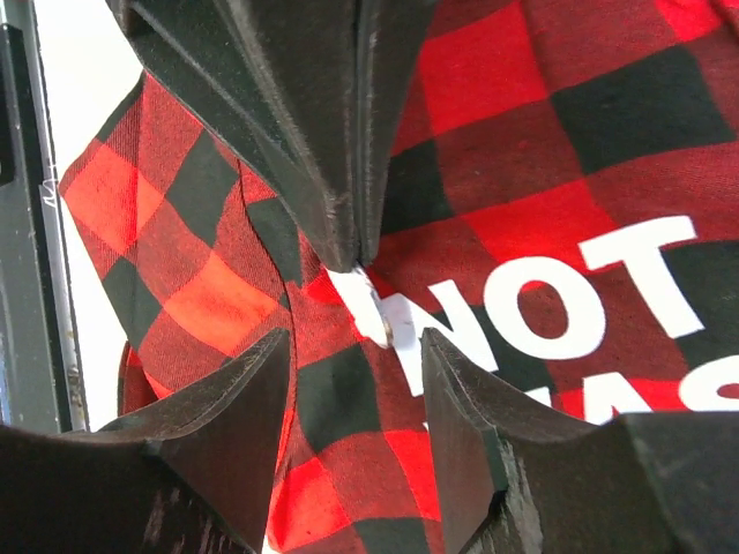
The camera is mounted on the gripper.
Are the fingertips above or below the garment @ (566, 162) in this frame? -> below
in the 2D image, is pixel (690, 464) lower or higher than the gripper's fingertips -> lower
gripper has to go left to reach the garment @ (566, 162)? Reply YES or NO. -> NO
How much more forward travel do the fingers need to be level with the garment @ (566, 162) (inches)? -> 1.7 inches
